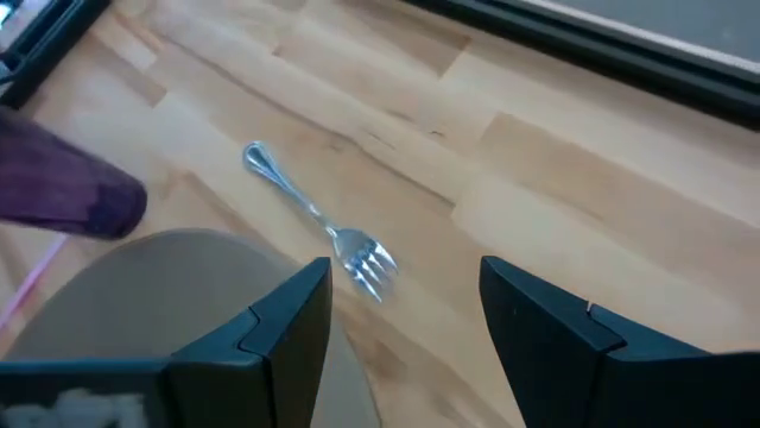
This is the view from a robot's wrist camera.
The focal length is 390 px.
the handle at (259, 161) approach depth from the jaw tips = 22.3 centimetres
the fork at (365, 259) vs the thin pink stick at (27, 285) gripper proximity = the fork
fingertip-to-handle at (259, 161) lateral offset = left 11.0 centimetres
